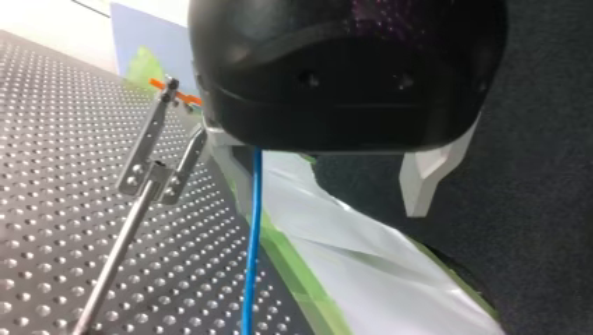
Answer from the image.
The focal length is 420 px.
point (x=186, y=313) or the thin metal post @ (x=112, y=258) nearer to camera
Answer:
thin metal post @ (x=112, y=258)
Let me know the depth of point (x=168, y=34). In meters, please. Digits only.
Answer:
1.130
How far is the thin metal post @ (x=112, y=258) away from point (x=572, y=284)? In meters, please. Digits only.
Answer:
0.549
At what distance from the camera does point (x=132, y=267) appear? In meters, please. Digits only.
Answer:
0.328
